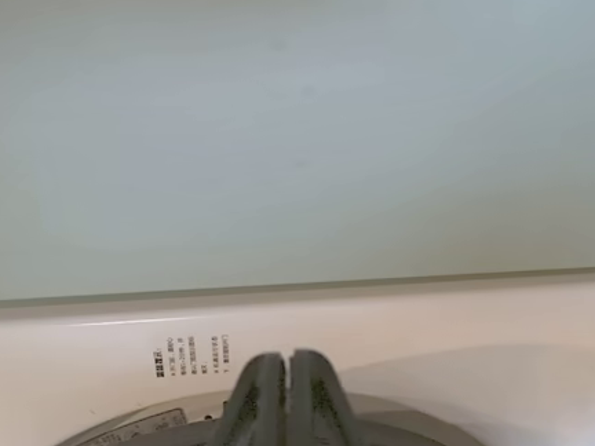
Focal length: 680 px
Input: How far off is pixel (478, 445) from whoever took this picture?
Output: roughly 0.462 m
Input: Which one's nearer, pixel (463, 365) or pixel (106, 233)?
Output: pixel (106, 233)
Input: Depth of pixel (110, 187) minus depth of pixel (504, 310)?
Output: roughly -0.068 m
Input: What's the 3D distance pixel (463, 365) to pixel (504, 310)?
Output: roughly 0.046 m
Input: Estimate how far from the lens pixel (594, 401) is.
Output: roughly 0.458 m
